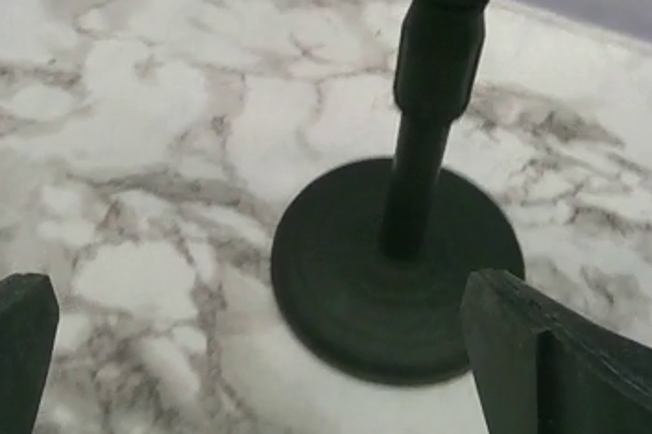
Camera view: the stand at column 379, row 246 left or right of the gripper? Right.
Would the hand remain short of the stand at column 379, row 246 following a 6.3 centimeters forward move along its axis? Yes.
